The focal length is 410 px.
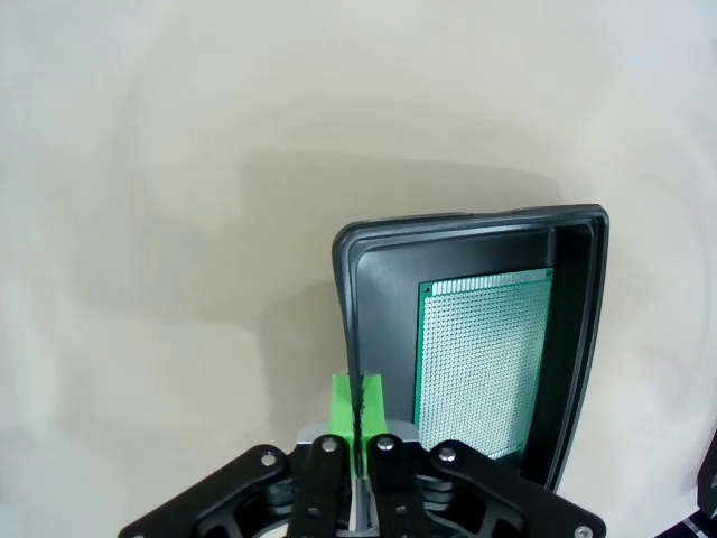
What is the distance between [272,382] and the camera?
0.203m

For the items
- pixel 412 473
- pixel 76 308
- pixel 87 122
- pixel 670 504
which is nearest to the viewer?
pixel 412 473

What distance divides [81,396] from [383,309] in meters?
0.189

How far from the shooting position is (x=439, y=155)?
0.596ft

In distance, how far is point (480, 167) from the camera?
0.606 ft

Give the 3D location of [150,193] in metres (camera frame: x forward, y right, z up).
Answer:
(0.173, -0.099, 0.039)

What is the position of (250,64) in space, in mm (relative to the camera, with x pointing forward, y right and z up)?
(163, -50, 96)

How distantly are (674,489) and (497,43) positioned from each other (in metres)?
0.438

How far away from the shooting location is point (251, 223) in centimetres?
18.2

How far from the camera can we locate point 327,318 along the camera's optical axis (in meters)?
0.197

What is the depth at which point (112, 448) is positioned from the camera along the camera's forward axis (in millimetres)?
206

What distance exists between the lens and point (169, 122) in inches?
6.52

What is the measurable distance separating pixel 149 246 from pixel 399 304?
0.401ft

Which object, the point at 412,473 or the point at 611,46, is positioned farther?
the point at 611,46

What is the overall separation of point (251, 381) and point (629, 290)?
0.228 m

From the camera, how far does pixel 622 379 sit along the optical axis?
22.8cm

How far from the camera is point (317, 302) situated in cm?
19.4

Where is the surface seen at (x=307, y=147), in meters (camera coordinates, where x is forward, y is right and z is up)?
(0.175, -0.023, 0.057)

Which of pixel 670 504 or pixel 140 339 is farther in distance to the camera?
pixel 670 504

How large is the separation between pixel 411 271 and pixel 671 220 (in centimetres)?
18.6

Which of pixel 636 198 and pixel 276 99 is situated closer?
pixel 276 99

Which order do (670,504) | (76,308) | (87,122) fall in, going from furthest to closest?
(670,504)
(76,308)
(87,122)

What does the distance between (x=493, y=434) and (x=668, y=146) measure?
20.4cm
